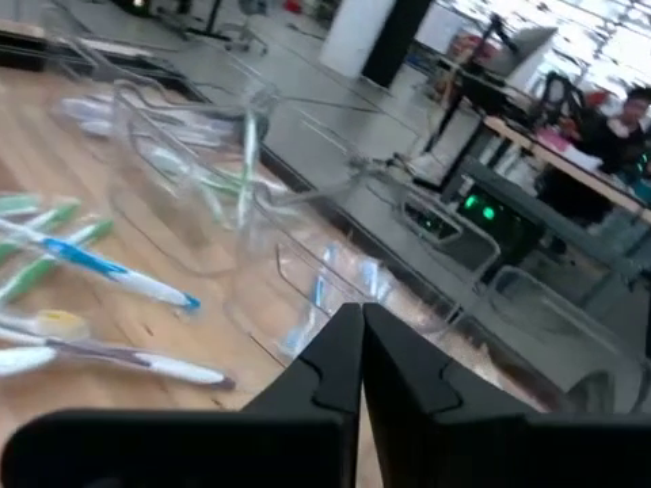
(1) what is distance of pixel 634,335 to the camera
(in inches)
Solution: about 128.1 in
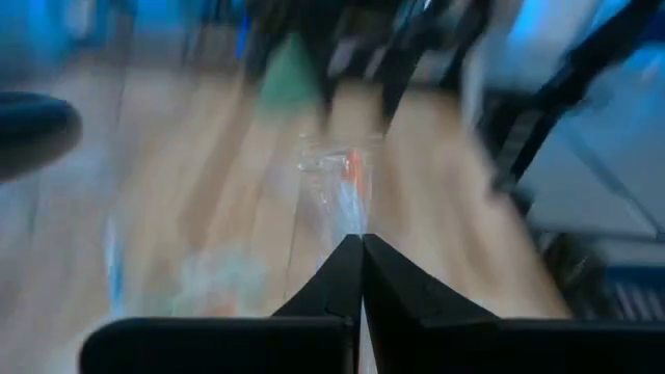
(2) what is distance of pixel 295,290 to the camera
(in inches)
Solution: about 12.4 in
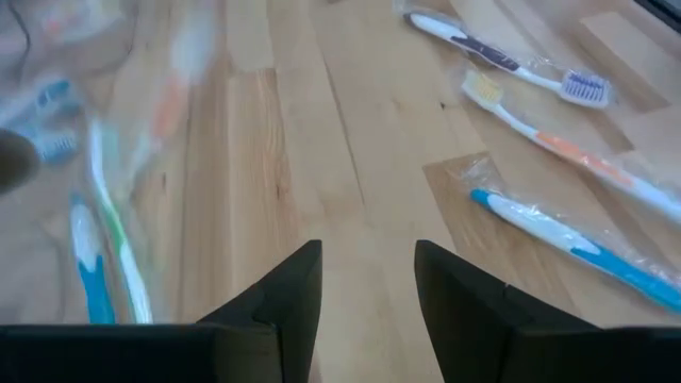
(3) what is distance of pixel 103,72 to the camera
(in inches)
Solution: about 13.3 in
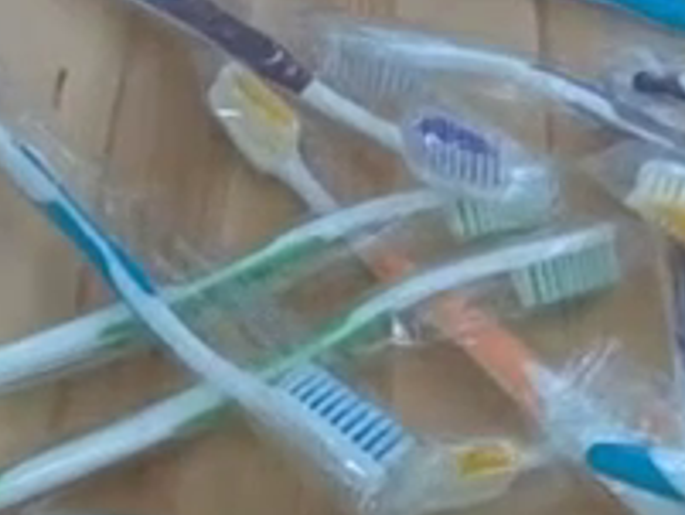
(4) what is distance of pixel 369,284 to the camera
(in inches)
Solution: about 10.6 in
